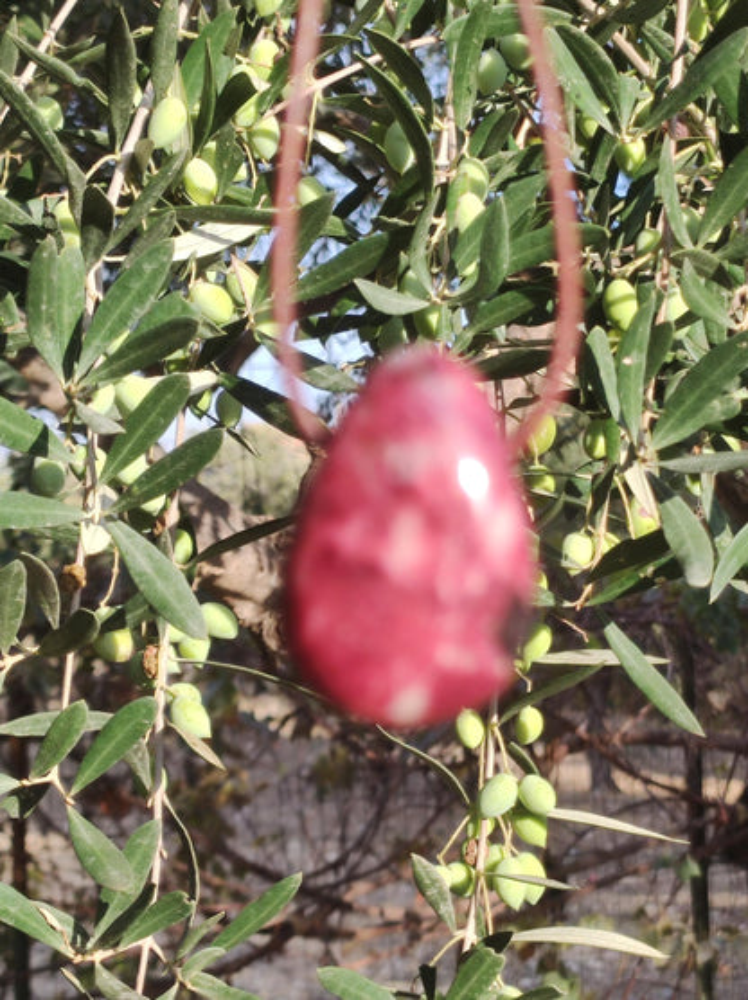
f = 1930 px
Q: Measure the sunlit leaf at <115, 741> to the narrow green leaf at <635, 364>, straight line. In m, please. Roughly is fine. Just the number.
A: 0.22
Q: In this picture, how far from the camera is the sunlit leaf at <115, 741>? In m, please. Roughly is fine. Just the number.
A: 0.67
Q: What's the camera depth reading for the narrow green leaf at <635, 364>? In m, please. Roughly is fine. Just the number.
A: 0.63
